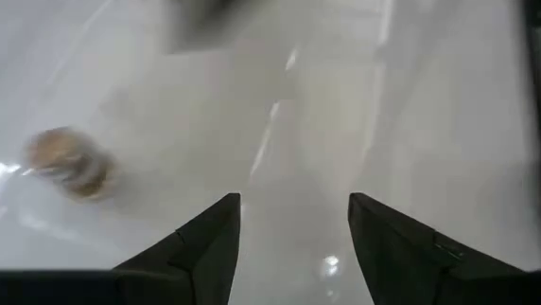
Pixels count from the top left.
Could you estimate how far the surface at <429, 240> is from the camera in m?
Answer: 0.070 metres.
Distance of the surface at <429, 240> relative to the surface at <271, 183> in m?
Answer: 0.176 metres.
For this photo, is the surface at <305, 83> or the surface at <271, 183> closer to the camera?
Answer: The surface at <271, 183>.
